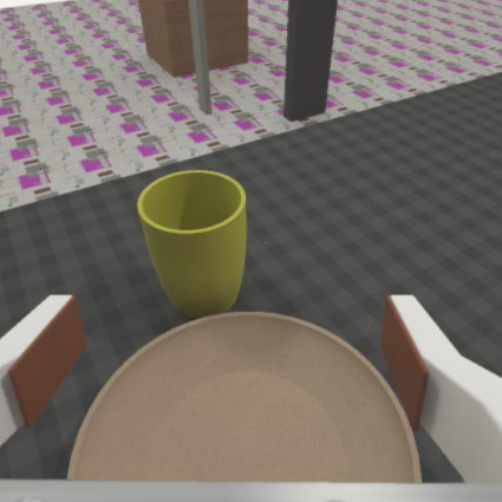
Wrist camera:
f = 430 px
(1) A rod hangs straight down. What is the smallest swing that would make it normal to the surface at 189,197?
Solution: 89°.
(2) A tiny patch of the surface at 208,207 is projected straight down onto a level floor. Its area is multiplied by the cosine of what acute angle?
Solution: 88°.
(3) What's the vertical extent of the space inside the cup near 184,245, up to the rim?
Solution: 70 millimeters.
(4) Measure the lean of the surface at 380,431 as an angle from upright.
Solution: 60°.
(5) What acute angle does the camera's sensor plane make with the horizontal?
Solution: 48°.
